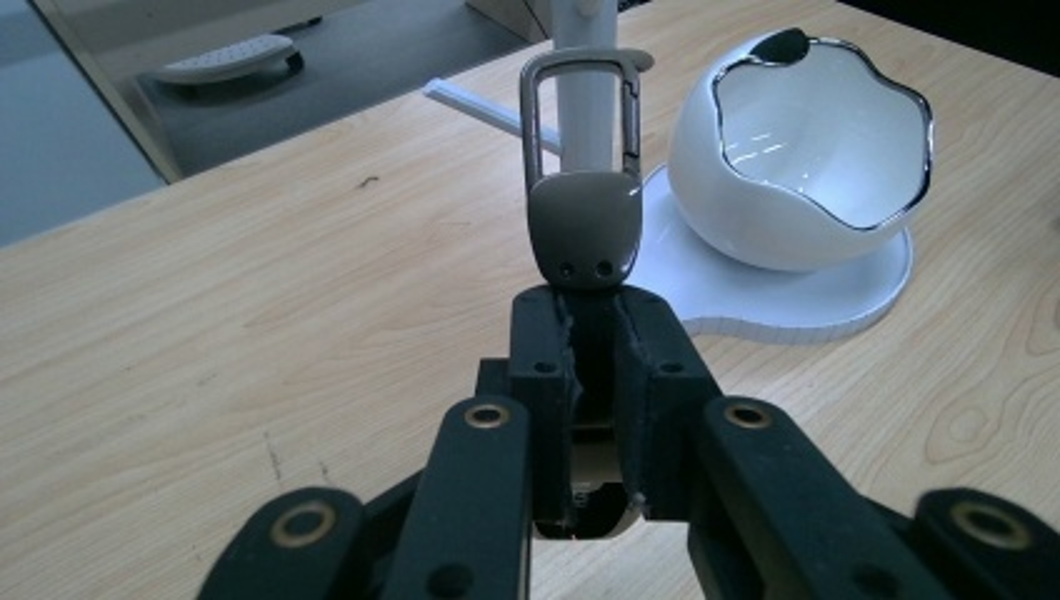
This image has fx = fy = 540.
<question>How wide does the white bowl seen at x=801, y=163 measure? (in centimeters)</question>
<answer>12.4 centimeters.</answer>
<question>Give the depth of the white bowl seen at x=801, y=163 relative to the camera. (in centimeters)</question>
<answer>34.2 centimeters.</answer>
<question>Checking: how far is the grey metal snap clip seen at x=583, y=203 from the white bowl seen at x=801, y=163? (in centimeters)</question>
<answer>28.7 centimeters.</answer>
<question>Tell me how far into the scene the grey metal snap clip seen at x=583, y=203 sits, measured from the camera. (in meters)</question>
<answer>0.113 meters.</answer>
